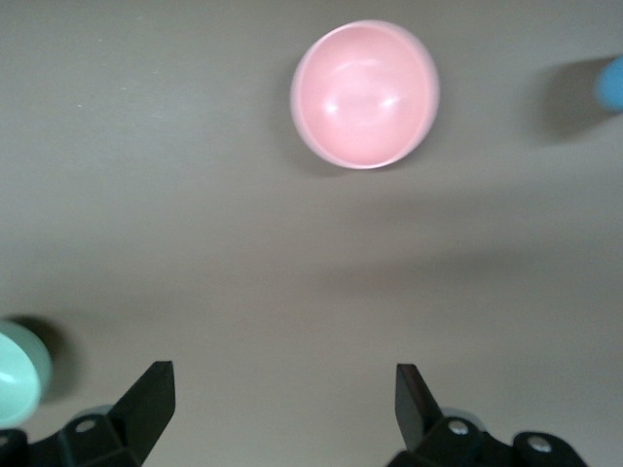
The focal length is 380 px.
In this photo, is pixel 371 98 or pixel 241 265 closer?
pixel 371 98

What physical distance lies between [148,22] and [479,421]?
63.3cm

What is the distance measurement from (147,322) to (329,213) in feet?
0.90

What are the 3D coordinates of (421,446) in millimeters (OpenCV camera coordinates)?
(28, 55, 97)

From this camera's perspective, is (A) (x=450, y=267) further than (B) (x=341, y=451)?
No

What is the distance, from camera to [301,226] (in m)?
0.45

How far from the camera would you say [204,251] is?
462 millimetres

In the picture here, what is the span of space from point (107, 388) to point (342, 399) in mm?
320

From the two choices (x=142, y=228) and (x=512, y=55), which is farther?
(x=142, y=228)

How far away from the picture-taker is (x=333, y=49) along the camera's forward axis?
371 millimetres

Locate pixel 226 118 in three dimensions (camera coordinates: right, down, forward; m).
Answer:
(-0.099, -0.133, 0.426)

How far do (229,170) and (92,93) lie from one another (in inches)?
6.97

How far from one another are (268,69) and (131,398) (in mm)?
375

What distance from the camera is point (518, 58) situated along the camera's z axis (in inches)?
15.75

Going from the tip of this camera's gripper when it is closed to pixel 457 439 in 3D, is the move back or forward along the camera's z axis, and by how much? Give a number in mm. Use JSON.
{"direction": "back", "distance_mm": 65}

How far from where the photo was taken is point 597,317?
0.46 m

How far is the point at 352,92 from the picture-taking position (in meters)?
0.40

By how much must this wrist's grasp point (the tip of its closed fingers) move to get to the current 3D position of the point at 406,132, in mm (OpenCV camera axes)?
(106, -165, 224)

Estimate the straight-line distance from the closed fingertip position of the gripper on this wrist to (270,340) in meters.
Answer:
0.33

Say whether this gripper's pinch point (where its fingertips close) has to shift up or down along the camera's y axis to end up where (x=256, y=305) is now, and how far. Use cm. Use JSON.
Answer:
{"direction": "down", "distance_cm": 2.8}

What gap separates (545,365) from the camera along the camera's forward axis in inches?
18.73

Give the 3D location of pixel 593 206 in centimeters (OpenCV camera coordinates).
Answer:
(32.2, -3.3, 43.0)

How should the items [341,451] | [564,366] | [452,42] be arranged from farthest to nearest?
[341,451] → [564,366] → [452,42]

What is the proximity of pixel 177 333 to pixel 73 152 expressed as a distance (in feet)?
0.83

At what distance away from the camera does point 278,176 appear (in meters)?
0.44

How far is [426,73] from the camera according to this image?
0.36 metres

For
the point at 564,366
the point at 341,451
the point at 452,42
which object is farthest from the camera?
the point at 341,451
